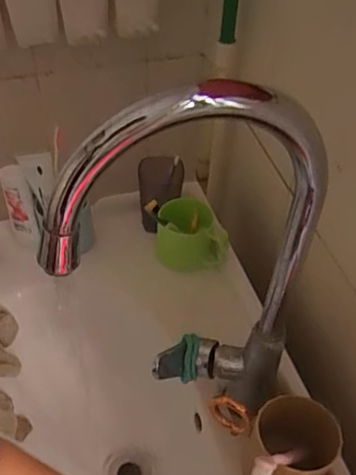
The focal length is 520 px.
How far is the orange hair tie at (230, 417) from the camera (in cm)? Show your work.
Opposite edges: (211, 399), (249, 429)
True size ≈ 5.1 cm
Size in the image = √((249 - 211)² + (429 - 399)²) = 48 px
Depth = focal length × true size / size in the image = 520 × 5.1 / 48 = 55.2 cm
